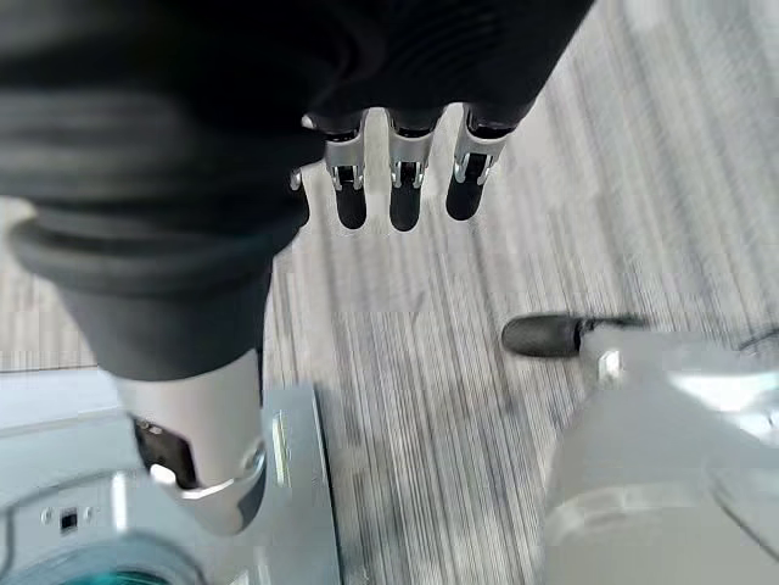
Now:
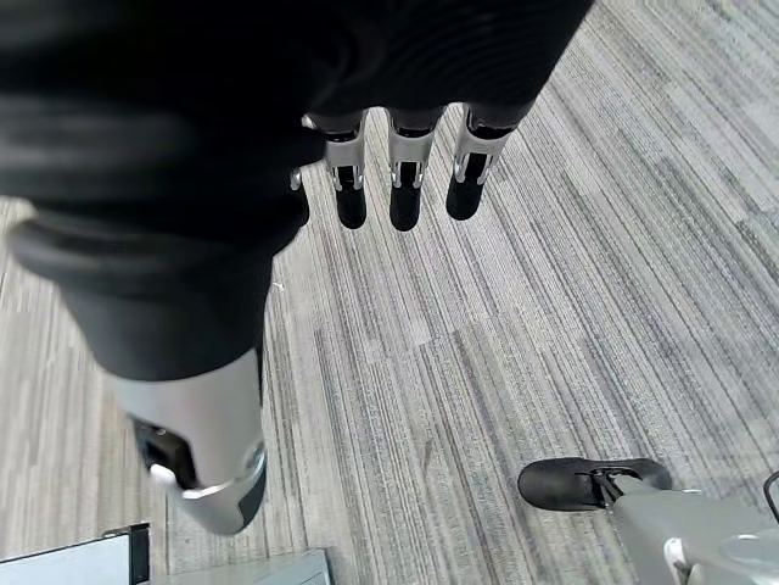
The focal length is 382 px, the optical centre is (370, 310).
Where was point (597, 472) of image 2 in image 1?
[581, 323]
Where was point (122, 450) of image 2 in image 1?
hidden
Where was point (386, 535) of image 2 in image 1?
[371, 374]
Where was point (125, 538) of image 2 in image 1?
hidden
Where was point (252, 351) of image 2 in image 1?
on the gripper
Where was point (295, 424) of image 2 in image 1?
[290, 273]
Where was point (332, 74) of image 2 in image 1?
on the gripper
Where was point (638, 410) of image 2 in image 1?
[634, 269]
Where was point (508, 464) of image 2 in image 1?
[494, 317]
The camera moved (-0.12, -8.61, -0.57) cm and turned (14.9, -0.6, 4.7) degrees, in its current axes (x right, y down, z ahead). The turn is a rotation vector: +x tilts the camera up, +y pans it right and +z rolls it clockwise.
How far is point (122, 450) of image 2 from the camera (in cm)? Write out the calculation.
Match in image 1: hidden, so can't triangulate
Depth by eye ≈ 97.0 cm
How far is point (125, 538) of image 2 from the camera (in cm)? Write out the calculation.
Match in image 1: hidden, so can't triangulate
Depth by eye ≈ 84.3 cm
